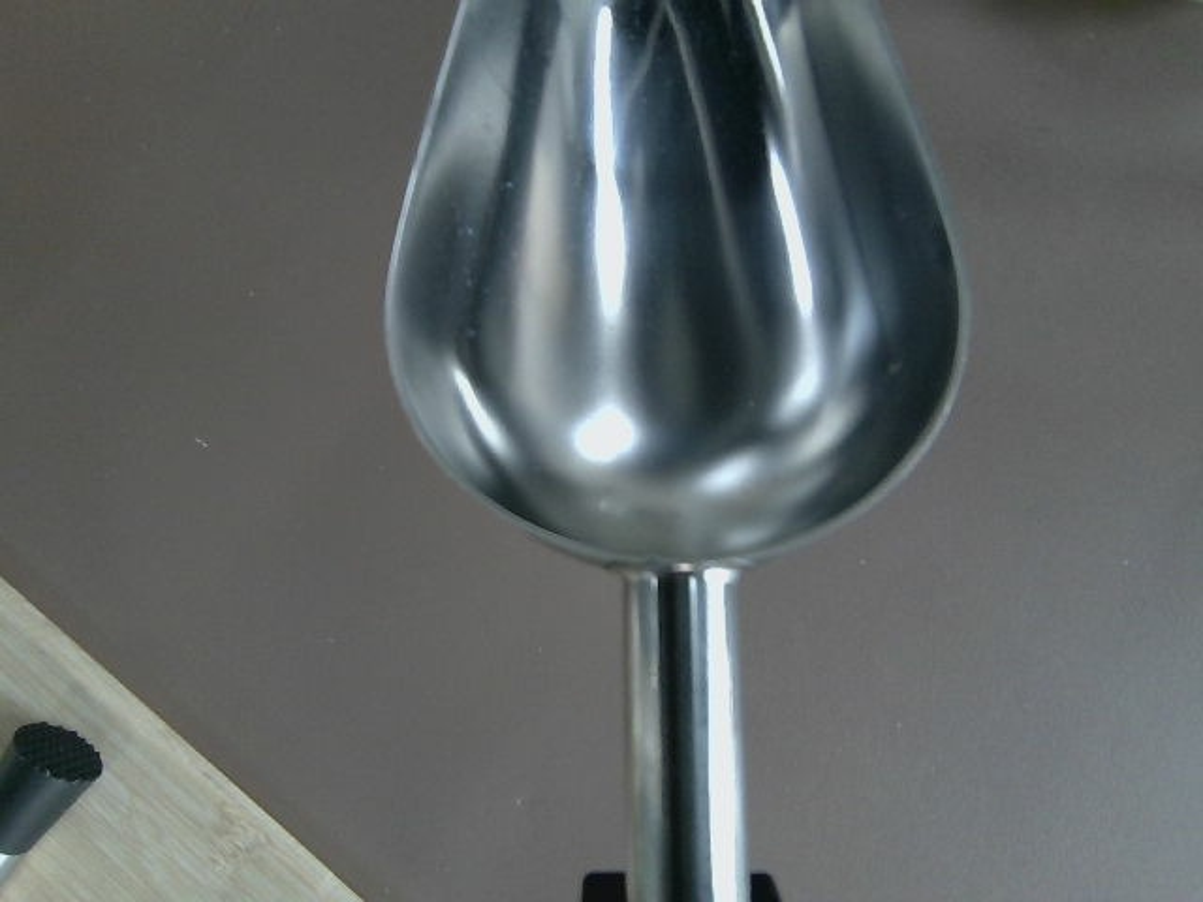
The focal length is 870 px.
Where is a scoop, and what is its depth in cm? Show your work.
Pixel: (673, 311)
Edges: (431, 451), (920, 451)
Size in pixels = 920 - 431 = 489 px
True size ≈ 7.9 cm
Depth = focal length · true size / size in pixels = 870 · 7.9 / 489 = 14.1 cm
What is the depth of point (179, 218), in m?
0.368
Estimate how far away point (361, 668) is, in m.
0.336
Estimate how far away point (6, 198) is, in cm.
37.4
